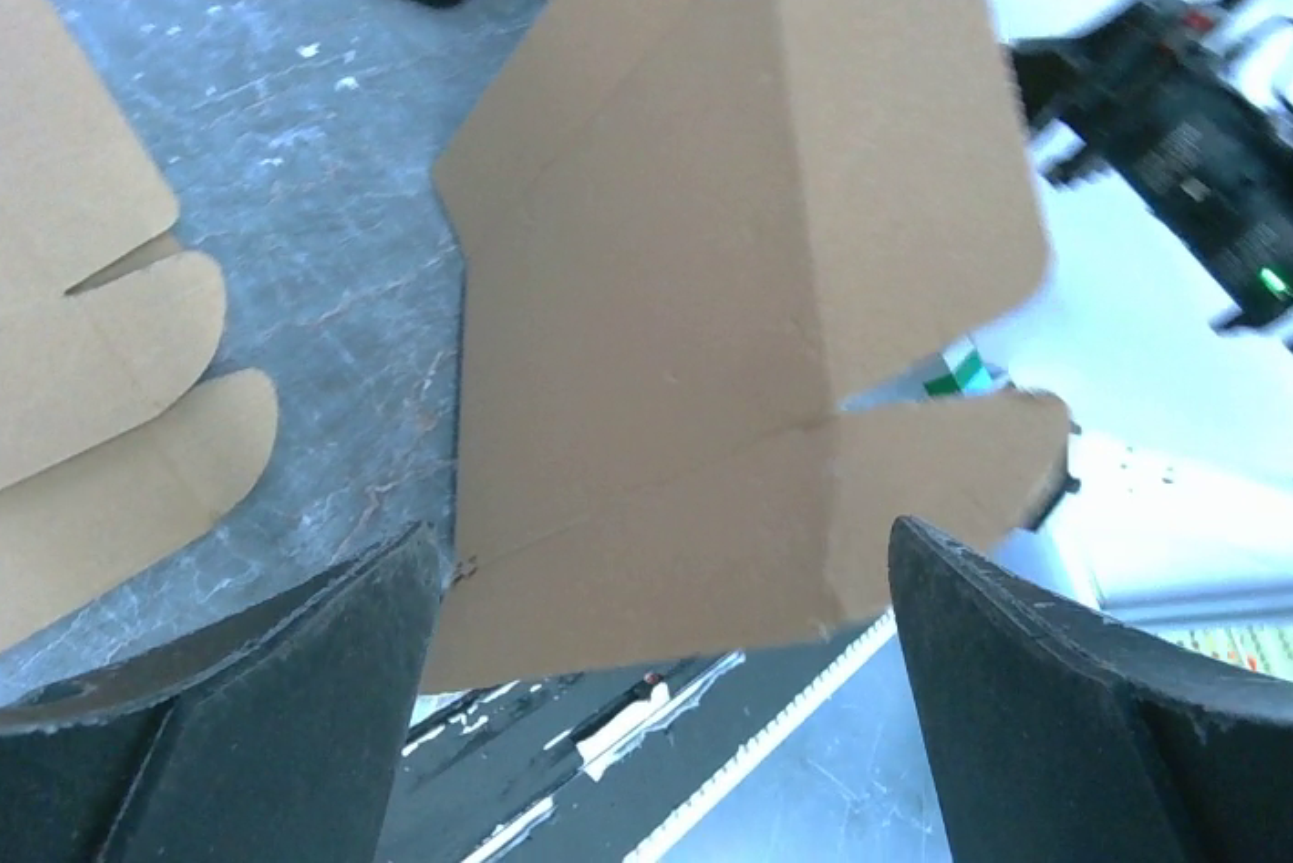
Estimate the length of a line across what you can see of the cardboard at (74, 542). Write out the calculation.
True span ≈ 5.1 cm
Opposite edges: (38, 475), (102, 592)
Span in the image = √((102 - 38)² + (592 - 475)²) = 133 px
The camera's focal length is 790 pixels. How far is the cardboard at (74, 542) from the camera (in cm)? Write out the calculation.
Depth = focal length · true span / span in the image = 790 · 5.1 / 133 = 30.3 cm
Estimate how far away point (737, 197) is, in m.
0.260
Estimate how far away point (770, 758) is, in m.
0.506
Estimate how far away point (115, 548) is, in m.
0.310
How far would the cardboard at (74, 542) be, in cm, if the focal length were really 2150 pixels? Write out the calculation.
Depth = focal length · true span / span in the image = 2150 · 5.1 / 133 = 82.4 cm
